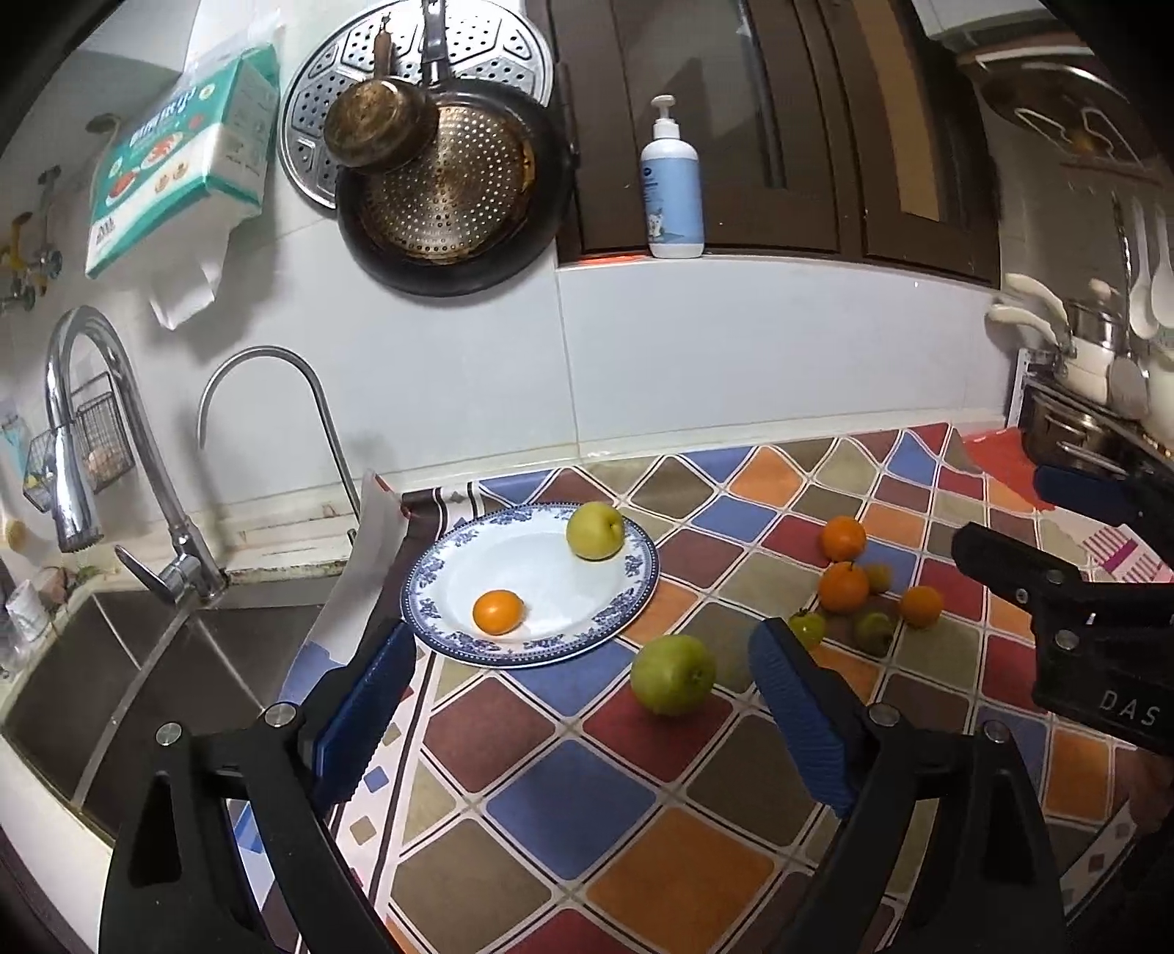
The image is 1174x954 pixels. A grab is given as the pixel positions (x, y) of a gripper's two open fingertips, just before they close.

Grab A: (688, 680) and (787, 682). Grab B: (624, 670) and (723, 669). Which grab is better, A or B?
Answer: B

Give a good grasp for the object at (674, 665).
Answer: [[613, 686], [732, 688]]

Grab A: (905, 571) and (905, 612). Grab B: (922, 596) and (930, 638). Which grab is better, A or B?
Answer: B

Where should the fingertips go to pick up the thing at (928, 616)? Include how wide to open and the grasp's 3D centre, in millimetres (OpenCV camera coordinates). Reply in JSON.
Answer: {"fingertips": [[880, 602], [953, 625]], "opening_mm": 69, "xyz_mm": [258, 89, 268]}

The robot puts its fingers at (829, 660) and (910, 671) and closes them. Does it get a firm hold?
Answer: No

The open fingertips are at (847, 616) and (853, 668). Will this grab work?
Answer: No

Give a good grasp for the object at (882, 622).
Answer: [[831, 635], [908, 645]]

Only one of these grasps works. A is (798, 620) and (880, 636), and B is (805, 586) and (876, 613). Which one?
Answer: B

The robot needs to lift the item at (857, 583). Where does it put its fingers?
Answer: [[802, 592], [879, 605]]

